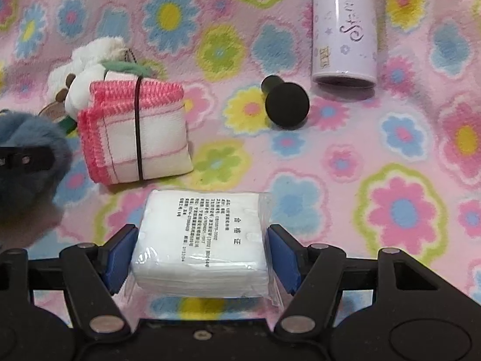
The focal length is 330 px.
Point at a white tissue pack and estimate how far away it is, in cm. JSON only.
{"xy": [201, 248], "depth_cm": 12.1}
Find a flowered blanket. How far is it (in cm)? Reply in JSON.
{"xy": [393, 169], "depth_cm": 20.7}
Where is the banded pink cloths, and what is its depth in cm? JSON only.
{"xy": [137, 139], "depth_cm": 22.3}
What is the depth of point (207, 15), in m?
0.315
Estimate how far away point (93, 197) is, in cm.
24.3
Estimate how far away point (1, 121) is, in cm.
23.4
